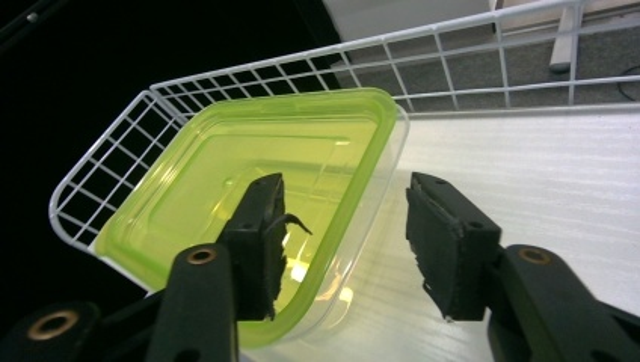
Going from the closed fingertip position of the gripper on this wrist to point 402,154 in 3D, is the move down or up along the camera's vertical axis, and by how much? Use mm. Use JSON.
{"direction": "up", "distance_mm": 21}

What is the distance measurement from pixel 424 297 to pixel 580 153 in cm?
8.7

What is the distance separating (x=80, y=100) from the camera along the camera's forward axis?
3.188 feet

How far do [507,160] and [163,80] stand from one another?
1219 mm

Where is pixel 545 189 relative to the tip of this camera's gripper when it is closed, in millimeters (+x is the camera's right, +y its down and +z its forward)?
(82, -3, 18)

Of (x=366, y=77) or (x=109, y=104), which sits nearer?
(x=109, y=104)

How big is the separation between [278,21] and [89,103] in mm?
683

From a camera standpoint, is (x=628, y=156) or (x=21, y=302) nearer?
(x=628, y=156)

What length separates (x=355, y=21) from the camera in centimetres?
178.7

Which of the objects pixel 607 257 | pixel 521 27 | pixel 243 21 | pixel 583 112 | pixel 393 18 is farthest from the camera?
pixel 393 18

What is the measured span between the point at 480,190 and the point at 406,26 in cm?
178.6

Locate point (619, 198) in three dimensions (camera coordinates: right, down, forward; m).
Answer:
(0.108, 0.006, 0.117)

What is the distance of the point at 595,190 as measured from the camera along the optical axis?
12.2cm

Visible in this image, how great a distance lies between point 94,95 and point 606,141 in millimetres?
1204

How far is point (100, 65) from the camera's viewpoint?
0.99 meters

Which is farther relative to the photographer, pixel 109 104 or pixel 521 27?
pixel 521 27

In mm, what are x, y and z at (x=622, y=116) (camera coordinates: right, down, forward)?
(123, -26, 132)

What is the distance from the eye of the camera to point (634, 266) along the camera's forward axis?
0.343ft

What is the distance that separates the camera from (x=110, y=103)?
1.03m

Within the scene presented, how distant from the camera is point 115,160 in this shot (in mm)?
1052

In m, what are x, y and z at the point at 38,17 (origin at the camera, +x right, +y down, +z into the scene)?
(-0.755, -0.439, 0.878)

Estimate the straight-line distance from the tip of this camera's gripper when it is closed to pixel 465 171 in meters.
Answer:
0.07

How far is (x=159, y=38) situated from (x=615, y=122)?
125.7cm

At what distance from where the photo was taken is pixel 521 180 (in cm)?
13.7

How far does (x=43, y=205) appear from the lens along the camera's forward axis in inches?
37.24

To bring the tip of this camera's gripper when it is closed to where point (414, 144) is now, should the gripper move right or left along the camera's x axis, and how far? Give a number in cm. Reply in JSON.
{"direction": "right", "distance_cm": 4.3}

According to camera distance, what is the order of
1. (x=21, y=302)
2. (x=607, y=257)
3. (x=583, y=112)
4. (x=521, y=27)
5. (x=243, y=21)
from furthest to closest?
1. (x=521, y=27)
2. (x=243, y=21)
3. (x=21, y=302)
4. (x=583, y=112)
5. (x=607, y=257)
